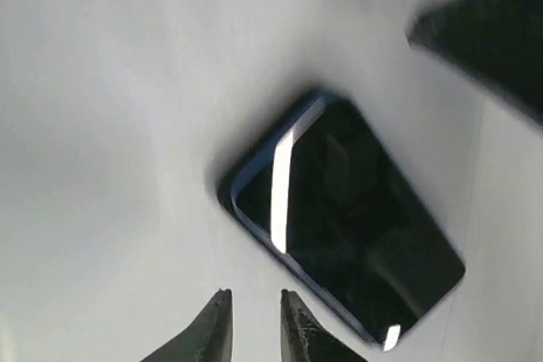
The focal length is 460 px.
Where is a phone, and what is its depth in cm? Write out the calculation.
Location: (345, 216)
Edges: (295, 274), (399, 170)
Span in pixels = √((399 − 295)² + (274 − 170)²) = 147 px
Actual span ≈ 7.3 cm
Distance = focal length × actual span / span in pixels = 460 × 7.3 / 147 = 22.8 cm
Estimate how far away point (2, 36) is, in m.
0.15
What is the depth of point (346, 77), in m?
0.21
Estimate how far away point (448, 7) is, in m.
0.17
